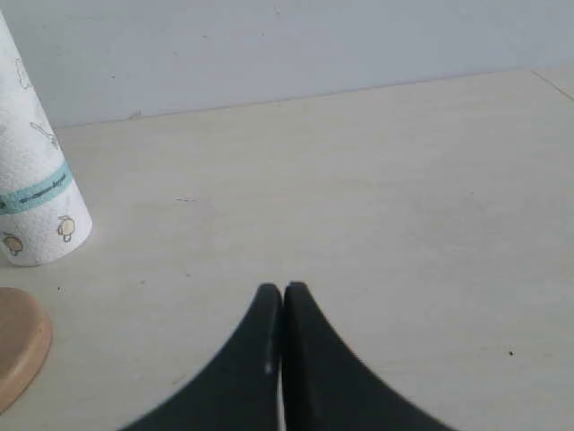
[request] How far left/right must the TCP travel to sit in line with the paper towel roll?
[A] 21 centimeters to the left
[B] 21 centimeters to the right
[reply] [A]
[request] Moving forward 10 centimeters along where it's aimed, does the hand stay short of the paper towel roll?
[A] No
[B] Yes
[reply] [B]
